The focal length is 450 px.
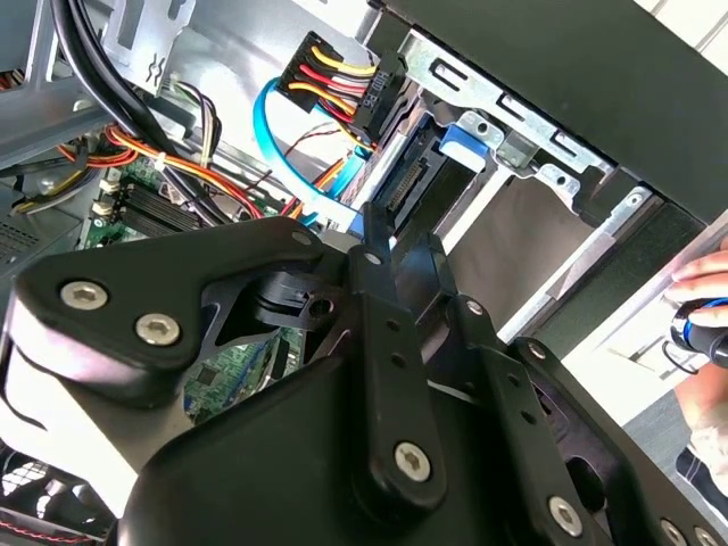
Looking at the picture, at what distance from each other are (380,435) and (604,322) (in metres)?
0.143

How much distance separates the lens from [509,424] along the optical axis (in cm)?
8.1

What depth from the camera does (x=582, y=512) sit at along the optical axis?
6.9 cm

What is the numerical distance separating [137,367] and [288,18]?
0.277 meters

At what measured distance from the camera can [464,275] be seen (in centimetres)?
30.6

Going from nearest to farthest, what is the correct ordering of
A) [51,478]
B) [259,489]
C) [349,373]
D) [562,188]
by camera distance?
[259,489] < [349,373] < [562,188] < [51,478]

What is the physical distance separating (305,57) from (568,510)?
14.8cm

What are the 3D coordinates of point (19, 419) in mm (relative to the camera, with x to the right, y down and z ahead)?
(-58, 25, 75)

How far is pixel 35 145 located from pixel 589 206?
25.2 cm

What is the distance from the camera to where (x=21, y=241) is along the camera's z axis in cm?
30.7

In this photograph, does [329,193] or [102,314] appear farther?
[329,193]

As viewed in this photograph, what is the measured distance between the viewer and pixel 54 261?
71 millimetres

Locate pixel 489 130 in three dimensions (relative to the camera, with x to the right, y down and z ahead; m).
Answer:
(0.044, -0.049, 0.155)

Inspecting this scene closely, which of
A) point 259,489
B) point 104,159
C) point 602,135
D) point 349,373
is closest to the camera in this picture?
point 259,489

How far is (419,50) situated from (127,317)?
0.112 metres

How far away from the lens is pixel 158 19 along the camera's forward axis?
232 mm

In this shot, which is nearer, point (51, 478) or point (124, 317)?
point (124, 317)

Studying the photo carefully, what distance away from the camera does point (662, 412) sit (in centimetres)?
169.1

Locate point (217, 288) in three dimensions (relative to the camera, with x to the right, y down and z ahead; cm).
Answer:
(-2.8, 0.3, 8.7)

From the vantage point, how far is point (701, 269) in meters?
0.337

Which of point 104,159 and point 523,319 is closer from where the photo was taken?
point 523,319

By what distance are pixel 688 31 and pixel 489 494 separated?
0.328 m

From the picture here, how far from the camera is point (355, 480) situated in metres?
0.064
